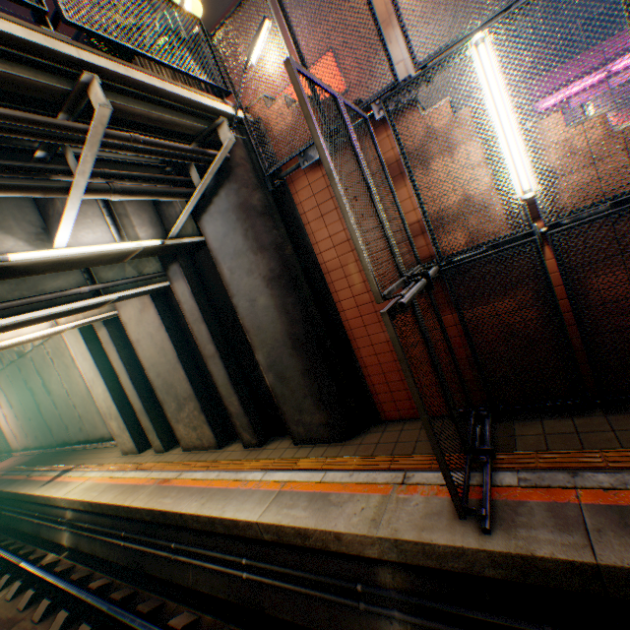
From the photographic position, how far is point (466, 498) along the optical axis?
348 centimetres

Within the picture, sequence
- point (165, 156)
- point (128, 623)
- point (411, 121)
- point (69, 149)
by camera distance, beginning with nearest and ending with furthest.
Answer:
point (69, 149), point (411, 121), point (165, 156), point (128, 623)

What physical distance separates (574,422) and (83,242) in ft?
24.1

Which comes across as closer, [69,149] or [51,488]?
[69,149]

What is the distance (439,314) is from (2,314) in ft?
22.1

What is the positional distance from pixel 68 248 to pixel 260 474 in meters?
4.91

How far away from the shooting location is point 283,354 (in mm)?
5992

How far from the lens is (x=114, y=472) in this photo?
30.5ft

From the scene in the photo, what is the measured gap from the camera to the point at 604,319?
403cm

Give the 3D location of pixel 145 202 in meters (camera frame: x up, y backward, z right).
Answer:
(2.07, -5.78, -3.12)

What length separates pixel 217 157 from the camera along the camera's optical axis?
4828mm

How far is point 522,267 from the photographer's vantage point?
4.07m

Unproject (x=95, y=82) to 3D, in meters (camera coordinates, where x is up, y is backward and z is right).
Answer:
(2.35, -3.18, -2.21)

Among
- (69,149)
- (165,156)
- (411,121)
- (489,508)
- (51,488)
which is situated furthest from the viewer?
(51,488)

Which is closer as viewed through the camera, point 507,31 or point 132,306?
point 507,31

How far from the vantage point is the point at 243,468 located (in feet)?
21.0

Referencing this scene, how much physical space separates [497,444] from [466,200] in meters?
3.38

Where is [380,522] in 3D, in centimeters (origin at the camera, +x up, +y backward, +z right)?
(-251, -382, 79)

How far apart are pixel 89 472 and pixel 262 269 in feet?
32.5

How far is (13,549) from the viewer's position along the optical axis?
961 cm

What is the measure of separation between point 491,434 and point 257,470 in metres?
4.22

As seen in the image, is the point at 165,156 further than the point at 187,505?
No

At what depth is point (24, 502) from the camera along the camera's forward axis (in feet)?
37.9
